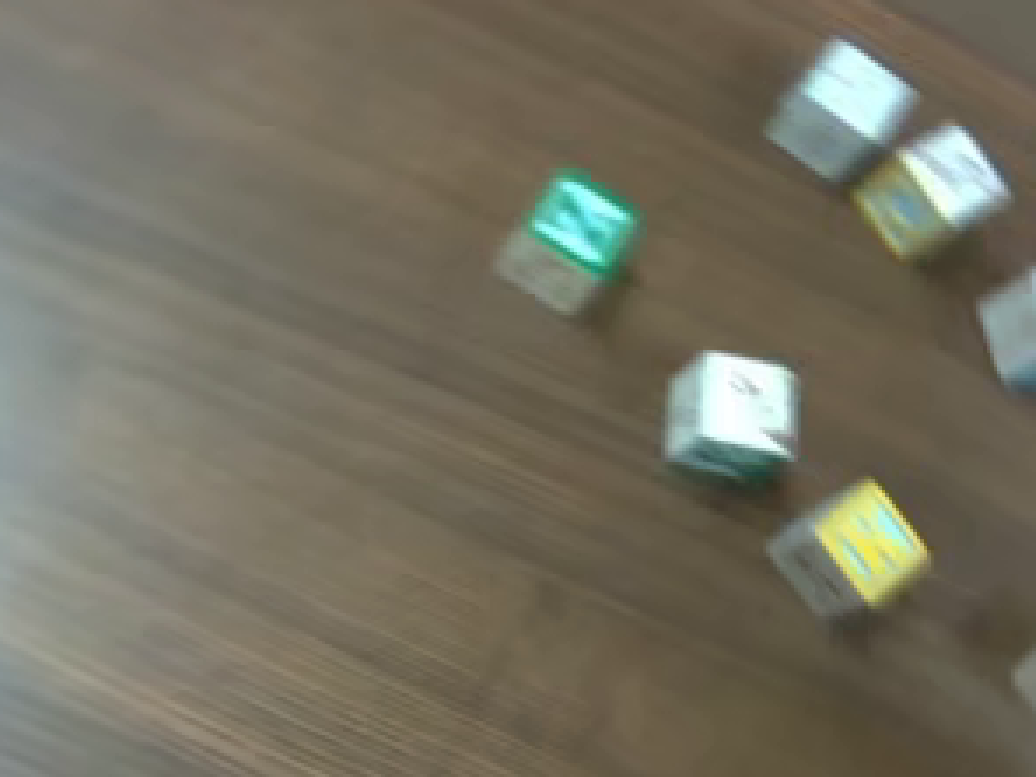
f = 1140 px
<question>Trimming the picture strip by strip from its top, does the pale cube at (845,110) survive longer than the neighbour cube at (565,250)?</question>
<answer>no</answer>
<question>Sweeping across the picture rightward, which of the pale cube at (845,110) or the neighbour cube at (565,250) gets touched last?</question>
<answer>the pale cube</answer>
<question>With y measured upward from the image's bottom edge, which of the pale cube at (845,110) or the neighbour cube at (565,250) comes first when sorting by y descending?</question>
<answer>the pale cube</answer>
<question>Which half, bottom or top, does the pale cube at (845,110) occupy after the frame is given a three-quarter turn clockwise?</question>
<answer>top</answer>
